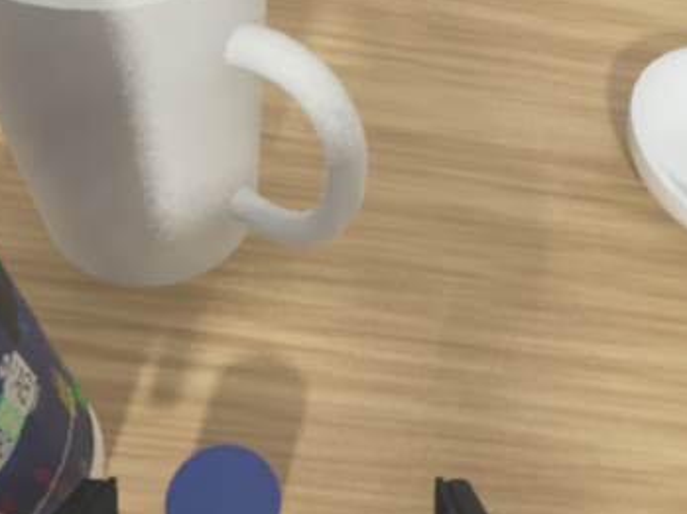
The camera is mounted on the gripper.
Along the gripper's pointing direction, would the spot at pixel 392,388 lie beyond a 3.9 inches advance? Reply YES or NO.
NO.
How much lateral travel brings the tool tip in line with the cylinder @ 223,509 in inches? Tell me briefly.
For the cylinder @ 223,509: 0.5 inches left.
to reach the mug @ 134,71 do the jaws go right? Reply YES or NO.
NO.
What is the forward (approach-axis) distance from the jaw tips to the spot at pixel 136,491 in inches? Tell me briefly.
Around 1.1 inches forward.
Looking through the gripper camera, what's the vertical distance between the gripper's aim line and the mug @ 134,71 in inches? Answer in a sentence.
Offset is 3.7 inches up.
